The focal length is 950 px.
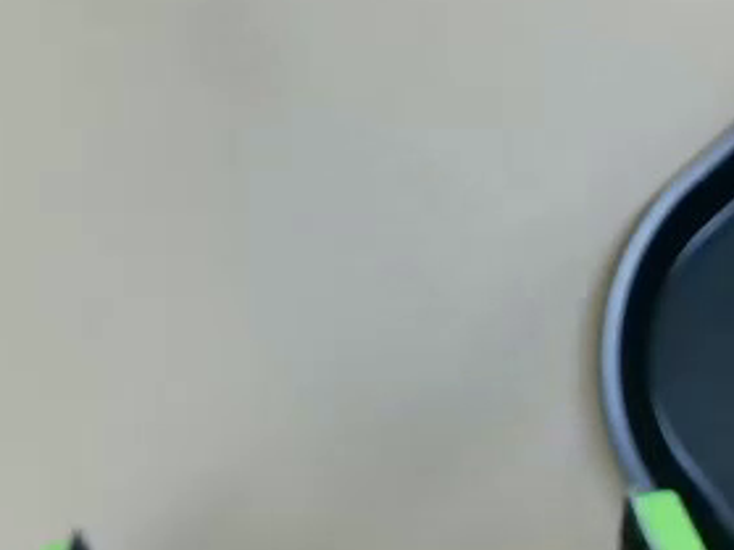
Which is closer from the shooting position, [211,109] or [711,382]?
[711,382]

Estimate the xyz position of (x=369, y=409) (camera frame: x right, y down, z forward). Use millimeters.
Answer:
(1, 34, 245)

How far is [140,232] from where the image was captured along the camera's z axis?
0.256m

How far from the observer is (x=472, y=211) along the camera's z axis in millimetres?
246

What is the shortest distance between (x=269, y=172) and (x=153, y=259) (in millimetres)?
39

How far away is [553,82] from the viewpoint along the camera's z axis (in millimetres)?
247

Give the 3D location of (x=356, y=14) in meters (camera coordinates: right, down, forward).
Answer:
(-0.002, -0.070, 0.255)

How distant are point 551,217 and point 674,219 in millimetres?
32

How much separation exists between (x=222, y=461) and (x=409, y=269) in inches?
2.75

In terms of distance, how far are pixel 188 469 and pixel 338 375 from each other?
0.156 feet

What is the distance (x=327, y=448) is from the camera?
0.246 meters

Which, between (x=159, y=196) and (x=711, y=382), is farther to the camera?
(x=159, y=196)

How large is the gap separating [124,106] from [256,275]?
6.1 centimetres

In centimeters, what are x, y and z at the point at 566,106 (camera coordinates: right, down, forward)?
(5.3, -4.3, 24.6)

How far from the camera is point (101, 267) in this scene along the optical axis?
0.256 meters

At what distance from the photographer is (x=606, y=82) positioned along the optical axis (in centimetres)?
24.5

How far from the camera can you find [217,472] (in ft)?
0.814

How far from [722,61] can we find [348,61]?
101 mm

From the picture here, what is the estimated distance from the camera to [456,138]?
24.9cm

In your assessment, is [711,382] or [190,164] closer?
[711,382]

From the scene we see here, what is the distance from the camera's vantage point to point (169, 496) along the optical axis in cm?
24.9
